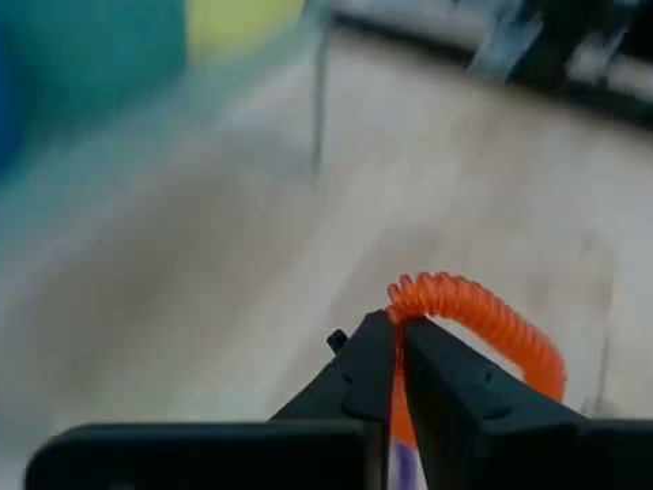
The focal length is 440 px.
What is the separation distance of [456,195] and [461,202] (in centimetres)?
1.0

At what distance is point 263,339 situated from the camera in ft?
0.976

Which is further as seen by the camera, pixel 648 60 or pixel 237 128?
pixel 648 60

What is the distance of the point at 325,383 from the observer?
0.069 meters

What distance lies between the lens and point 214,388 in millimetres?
275

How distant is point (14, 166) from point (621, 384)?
36.5 centimetres

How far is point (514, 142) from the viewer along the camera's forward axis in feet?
1.500

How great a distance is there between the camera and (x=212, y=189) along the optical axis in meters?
0.392

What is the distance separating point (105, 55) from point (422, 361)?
7.82 inches

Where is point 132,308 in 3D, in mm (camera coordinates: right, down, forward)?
(-133, 44, 311)

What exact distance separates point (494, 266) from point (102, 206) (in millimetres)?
324

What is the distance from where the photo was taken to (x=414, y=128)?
0.466m

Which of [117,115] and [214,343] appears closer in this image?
[117,115]

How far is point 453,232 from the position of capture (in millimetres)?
368

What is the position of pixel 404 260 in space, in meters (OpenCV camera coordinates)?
(0.062, 0.012, 0.346)

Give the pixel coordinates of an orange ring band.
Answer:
(474, 327)

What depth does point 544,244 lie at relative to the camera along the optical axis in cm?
36.4
